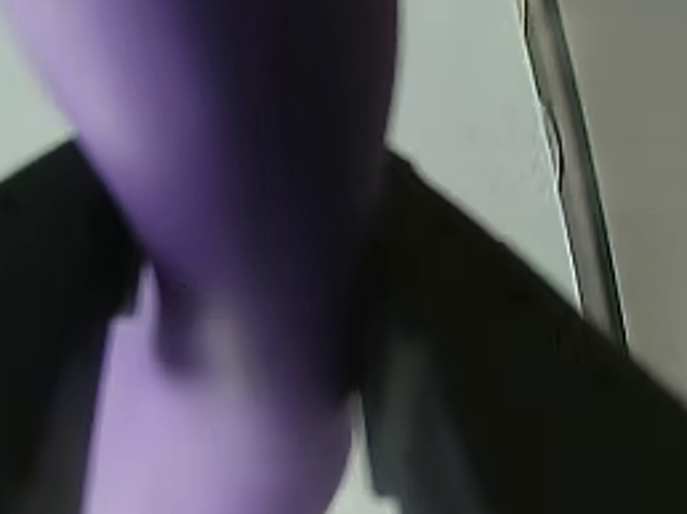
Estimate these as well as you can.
What's the distance from my viewpoint to pixel <464, 78>, in millimetres? Digits only. 550
please estimate depth for pixel <680, 209>
(Unit: millimetres) Digits only. 506
Is distance camera to pixel <472, 41> smaller than 300 millimetres? True or false? False.
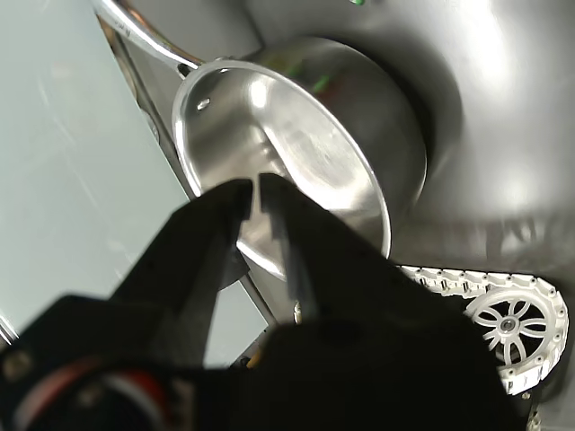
What's the distance from my viewpoint to pixel <439, 149>, in millimetres? Digits only. 285
please estimate depth for pixel <139, 193>
(Unit: millimetres) Digits only. 537
Is distance camera to pixel <554, 186> smaller than 93 millimetres? True or false? False.
